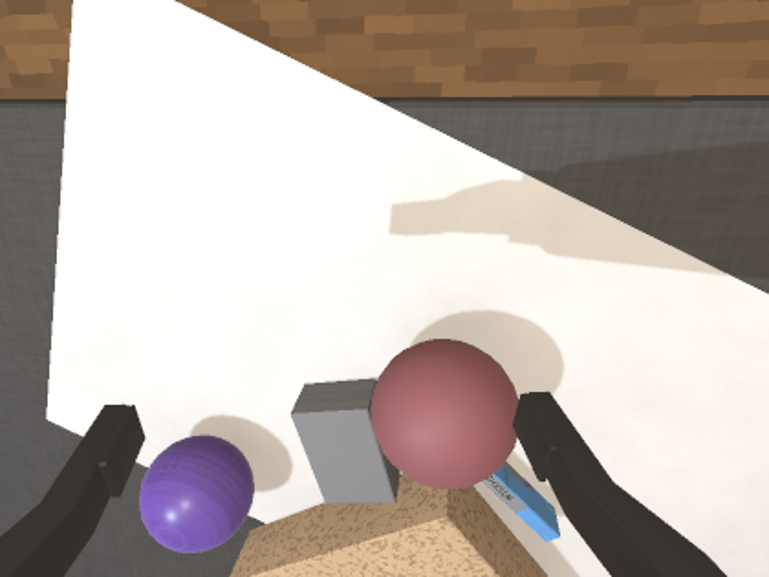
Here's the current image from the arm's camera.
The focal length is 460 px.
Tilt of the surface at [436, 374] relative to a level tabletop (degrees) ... 67
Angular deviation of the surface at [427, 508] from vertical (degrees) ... 0
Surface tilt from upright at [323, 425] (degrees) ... 90
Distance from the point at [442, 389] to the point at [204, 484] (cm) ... 15.2
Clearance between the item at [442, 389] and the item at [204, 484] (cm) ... 9.9
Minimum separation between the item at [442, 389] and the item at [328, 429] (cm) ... 0.5
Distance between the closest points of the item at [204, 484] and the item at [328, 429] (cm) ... 4.3
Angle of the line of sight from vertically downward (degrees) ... 27
